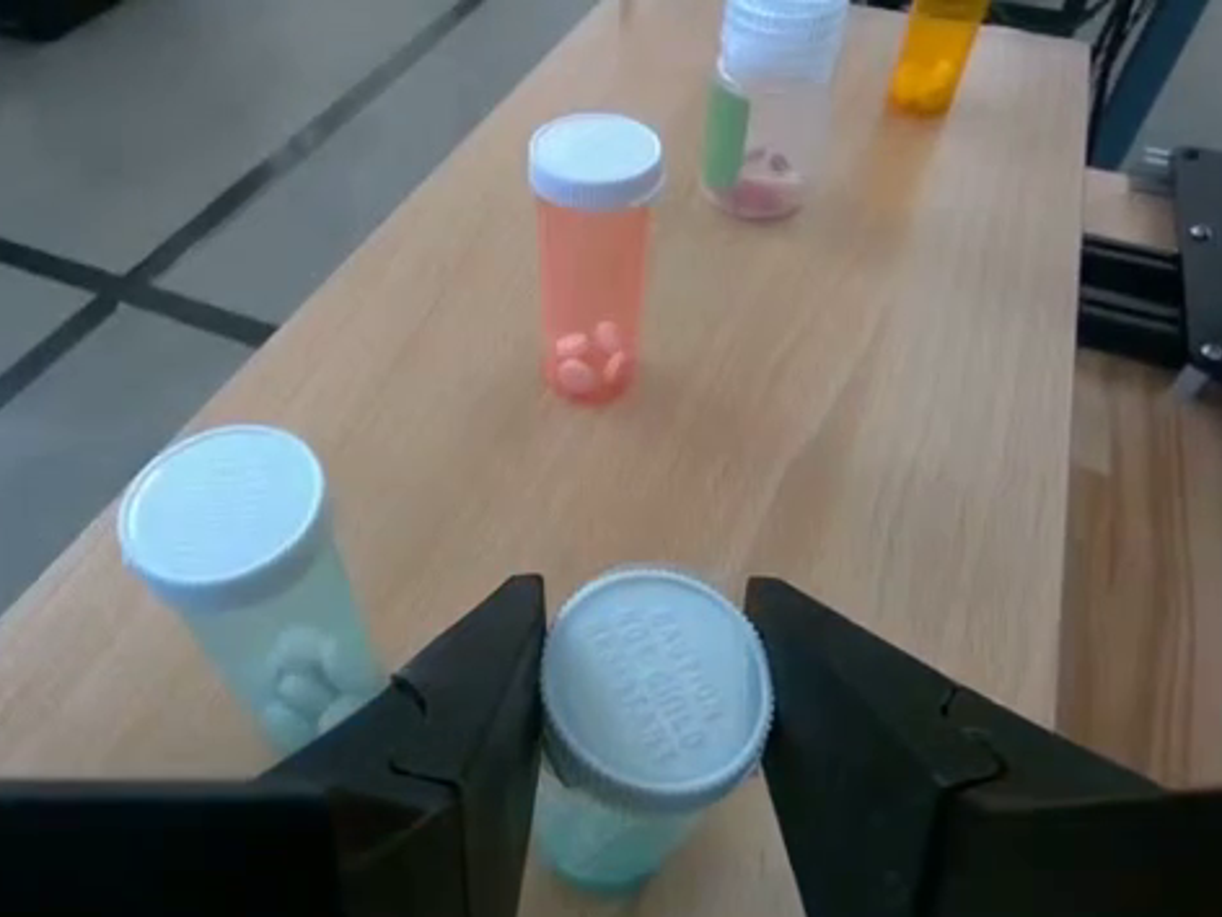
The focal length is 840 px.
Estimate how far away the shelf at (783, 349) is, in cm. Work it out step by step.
Actual span ≈ 19.3 cm
Edges: (307, 308), (1070, 375)
Apparent span = √((1070 − 307)² + (375 − 308)²) = 766 px
Distance from the camera = focal length × actual span / apparent span = 840 × 19.3 / 766 = 21.2 cm
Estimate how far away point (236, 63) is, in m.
2.480
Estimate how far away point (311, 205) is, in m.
2.005
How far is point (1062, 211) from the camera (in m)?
0.245
